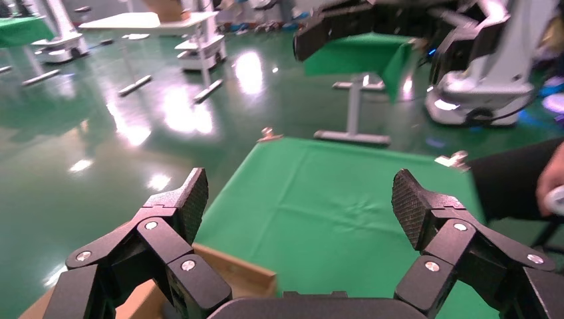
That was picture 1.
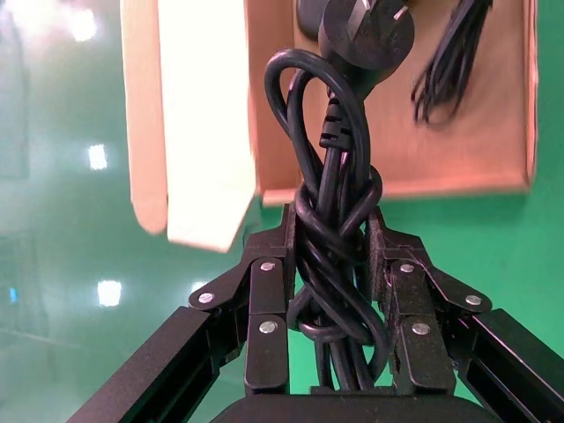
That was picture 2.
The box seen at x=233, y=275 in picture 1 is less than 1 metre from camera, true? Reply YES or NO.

YES.

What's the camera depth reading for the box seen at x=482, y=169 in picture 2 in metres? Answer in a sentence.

The box seen at x=482, y=169 in picture 2 appears at a camera distance of 0.25 metres.

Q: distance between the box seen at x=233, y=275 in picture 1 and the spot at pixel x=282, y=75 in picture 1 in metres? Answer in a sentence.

The straight-line distance between the box seen at x=233, y=275 in picture 1 and the spot at pixel x=282, y=75 in picture 1 is 2.61 metres.

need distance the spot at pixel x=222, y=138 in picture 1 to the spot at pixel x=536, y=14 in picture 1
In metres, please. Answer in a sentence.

Measured in 3D, the distance from the spot at pixel x=222, y=138 in picture 1 to the spot at pixel x=536, y=14 in picture 1 is 1.93 metres.

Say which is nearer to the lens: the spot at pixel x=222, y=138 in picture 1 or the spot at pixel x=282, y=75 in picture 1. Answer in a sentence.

Of the spot at pixel x=222, y=138 in picture 1 and the spot at pixel x=282, y=75 in picture 1, the lower depth value goes to the spot at pixel x=222, y=138 in picture 1.

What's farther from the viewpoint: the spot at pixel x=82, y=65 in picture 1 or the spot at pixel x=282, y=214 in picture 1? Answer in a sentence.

Seen from the camera, of the spot at pixel x=82, y=65 in picture 1 and the spot at pixel x=282, y=214 in picture 1 the further one is the spot at pixel x=82, y=65 in picture 1.

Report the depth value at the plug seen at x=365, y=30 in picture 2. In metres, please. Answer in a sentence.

The plug seen at x=365, y=30 in picture 2 has a depth from the camera of 0.13 metres.

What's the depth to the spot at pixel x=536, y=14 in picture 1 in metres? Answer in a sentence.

The range from the camera to the spot at pixel x=536, y=14 in picture 1 is 1.52 metres.

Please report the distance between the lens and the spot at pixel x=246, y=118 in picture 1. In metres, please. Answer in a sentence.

The spot at pixel x=246, y=118 in picture 1 has a depth from the camera of 2.22 metres.

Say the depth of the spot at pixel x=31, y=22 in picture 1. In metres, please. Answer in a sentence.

The image puts the spot at pixel x=31, y=22 in picture 1 at a depth of 3.31 metres.

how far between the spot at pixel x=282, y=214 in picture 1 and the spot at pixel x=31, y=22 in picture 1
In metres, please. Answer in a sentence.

The segment joining the spot at pixel x=282, y=214 in picture 1 and the spot at pixel x=31, y=22 in picture 1 has a length of 4.32 metres.

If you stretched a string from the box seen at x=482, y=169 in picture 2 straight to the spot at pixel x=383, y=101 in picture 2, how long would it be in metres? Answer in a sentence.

The 3D distance between the box seen at x=482, y=169 in picture 2 and the spot at pixel x=383, y=101 in picture 2 comes to 0.09 metres.

